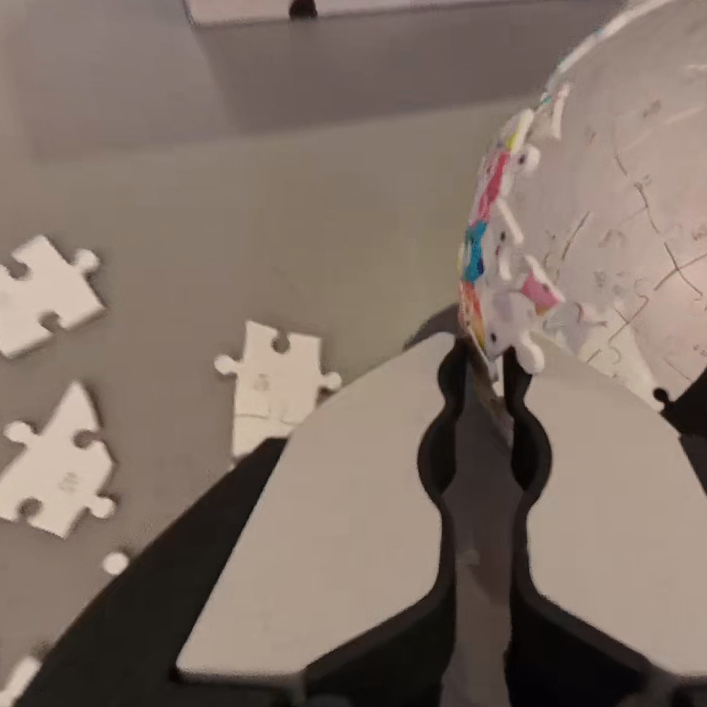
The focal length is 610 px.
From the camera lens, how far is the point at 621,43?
0.120m

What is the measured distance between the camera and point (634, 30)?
11.8 centimetres

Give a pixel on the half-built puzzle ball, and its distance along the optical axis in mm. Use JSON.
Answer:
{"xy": [653, 223], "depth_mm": 164}

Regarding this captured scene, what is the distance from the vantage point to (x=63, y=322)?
8.20 inches

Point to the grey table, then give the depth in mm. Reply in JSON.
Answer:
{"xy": [238, 161], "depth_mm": 229}

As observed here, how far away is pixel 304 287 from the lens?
0.711ft

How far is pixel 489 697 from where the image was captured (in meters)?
0.179

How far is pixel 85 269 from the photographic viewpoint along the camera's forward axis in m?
0.213

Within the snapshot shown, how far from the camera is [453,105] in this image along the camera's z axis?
24.1 cm
